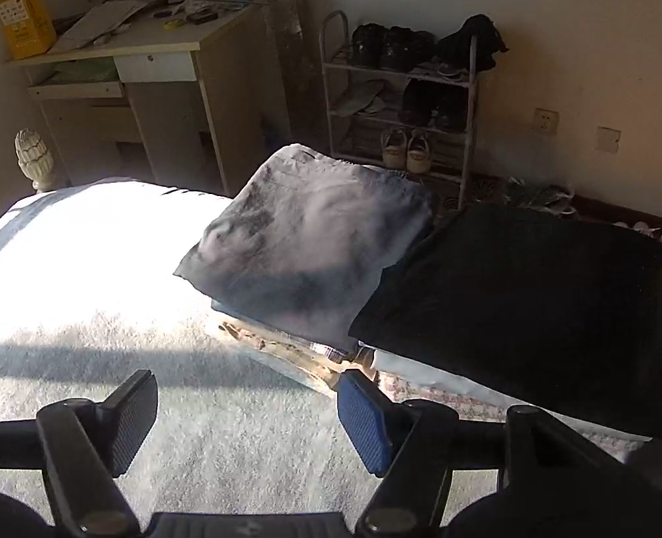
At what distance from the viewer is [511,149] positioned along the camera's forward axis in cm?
149.0

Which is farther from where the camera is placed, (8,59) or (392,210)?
(8,59)

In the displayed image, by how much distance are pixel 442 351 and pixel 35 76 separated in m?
1.583

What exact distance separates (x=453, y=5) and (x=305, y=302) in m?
1.146

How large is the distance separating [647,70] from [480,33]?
1.779 feet

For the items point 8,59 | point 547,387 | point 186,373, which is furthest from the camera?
point 8,59

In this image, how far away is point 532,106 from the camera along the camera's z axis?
1.367 m

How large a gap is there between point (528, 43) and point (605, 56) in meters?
0.237

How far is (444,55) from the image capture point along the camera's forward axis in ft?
4.045

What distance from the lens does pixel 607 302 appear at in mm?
402

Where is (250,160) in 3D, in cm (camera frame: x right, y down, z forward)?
(-25.6, -35.0, 155.8)

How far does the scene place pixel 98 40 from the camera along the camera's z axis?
46.20 inches

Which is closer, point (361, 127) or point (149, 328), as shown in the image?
point (149, 328)

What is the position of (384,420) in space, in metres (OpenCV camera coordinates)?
(0.012, 0.031, 0.098)

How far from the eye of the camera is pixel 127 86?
1.265 metres

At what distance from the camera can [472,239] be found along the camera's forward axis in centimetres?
49.4

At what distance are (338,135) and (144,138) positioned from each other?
1.965 feet

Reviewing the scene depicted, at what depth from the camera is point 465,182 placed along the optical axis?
4.615ft

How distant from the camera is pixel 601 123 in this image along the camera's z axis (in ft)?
4.294

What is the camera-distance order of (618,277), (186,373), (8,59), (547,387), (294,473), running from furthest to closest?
(8,59) > (186,373) > (294,473) > (618,277) > (547,387)

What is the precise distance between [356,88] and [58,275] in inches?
40.82

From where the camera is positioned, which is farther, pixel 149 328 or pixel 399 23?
pixel 399 23

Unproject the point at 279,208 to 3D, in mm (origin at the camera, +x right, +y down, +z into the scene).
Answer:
(-62, -73, 599)
